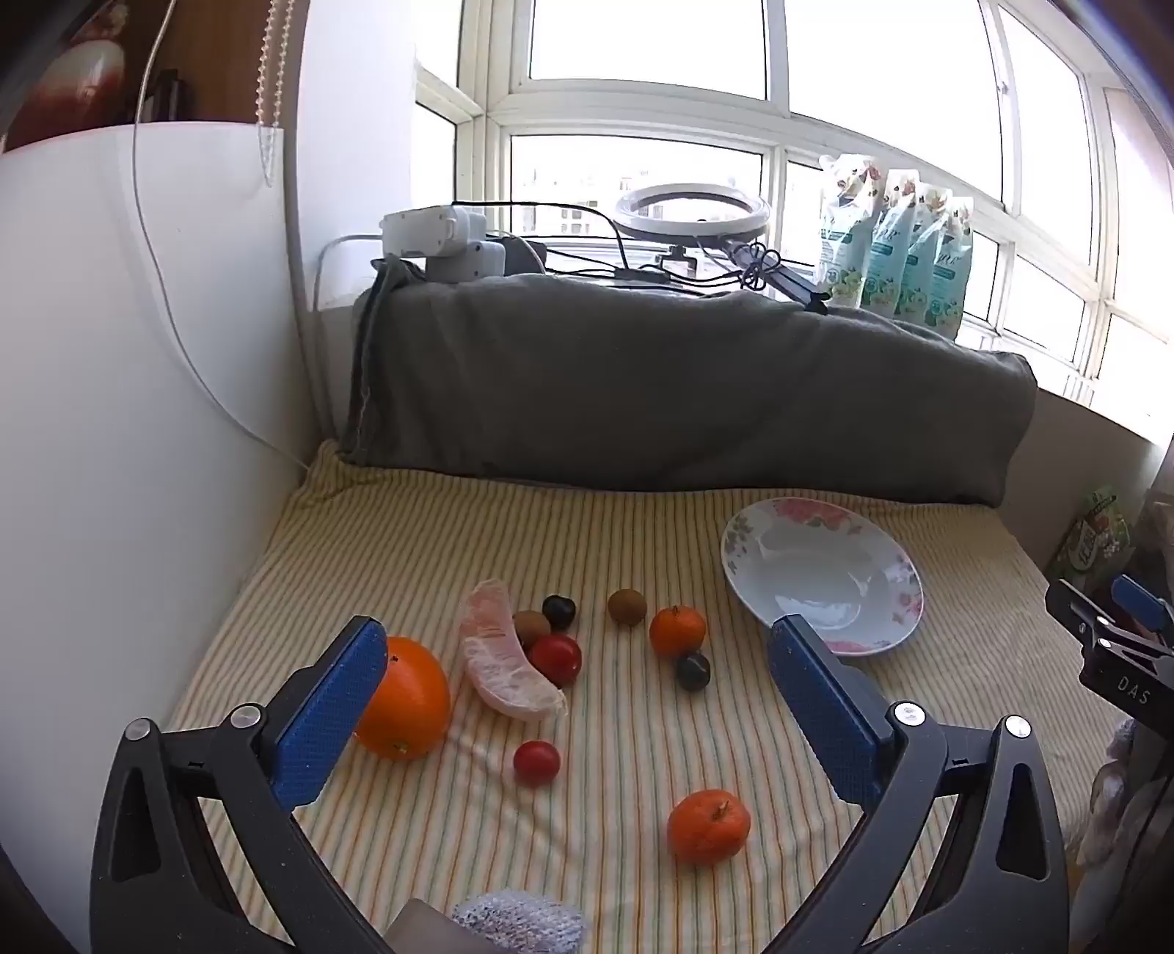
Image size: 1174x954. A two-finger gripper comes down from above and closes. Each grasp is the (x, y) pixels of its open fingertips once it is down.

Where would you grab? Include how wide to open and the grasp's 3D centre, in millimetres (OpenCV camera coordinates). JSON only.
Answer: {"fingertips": [[630, 649], [720, 647]], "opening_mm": 60, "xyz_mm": [64, 105, 276]}

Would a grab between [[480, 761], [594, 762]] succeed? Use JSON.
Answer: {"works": true}

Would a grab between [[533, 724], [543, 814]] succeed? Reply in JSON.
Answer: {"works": false, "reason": "blocked"}

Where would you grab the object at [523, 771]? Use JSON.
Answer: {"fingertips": [[494, 772], [580, 762]]}

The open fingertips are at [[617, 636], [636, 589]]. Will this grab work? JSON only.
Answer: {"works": true}

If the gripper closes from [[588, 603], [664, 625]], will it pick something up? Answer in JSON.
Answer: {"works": false, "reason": "blocked"}

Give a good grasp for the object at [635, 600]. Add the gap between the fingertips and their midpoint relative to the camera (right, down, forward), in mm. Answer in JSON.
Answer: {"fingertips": [[598, 619], [652, 600]], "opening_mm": 43, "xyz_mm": [33, 86, 309]}

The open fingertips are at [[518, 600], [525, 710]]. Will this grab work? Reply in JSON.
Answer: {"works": false, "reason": "finger_hits_object"}

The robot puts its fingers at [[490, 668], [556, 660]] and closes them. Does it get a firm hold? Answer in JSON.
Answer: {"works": false, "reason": "too_narrow"}

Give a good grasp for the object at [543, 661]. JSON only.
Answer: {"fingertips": [[453, 646], [591, 660]]}

